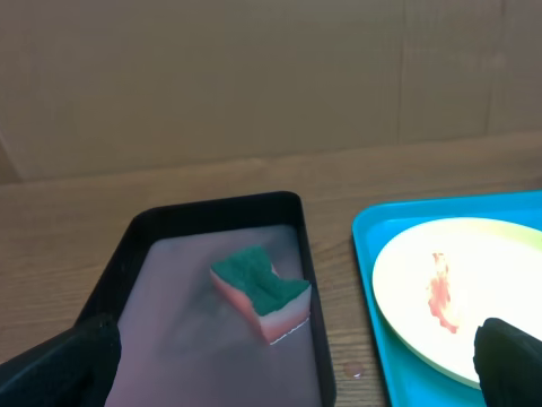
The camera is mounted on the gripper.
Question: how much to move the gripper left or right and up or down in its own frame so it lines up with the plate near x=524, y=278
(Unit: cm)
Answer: right 19.6 centimeters; down 12.4 centimeters

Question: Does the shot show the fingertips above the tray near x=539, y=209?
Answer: nope

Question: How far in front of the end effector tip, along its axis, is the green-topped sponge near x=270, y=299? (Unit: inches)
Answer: 6.3 inches

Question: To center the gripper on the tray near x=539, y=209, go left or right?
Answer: right

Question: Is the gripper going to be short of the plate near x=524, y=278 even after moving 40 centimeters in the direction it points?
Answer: nope

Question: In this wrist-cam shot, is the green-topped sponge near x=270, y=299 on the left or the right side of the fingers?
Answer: left

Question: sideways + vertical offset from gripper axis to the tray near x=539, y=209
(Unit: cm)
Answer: right 26.6 centimeters; down 11.0 centimeters

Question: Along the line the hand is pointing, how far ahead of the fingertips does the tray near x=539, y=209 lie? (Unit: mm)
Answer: 288 millimeters

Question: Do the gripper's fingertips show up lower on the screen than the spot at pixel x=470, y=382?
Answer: nope

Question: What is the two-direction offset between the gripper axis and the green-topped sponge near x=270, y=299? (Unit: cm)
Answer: left 2.2 centimeters; down 12.4 centimeters

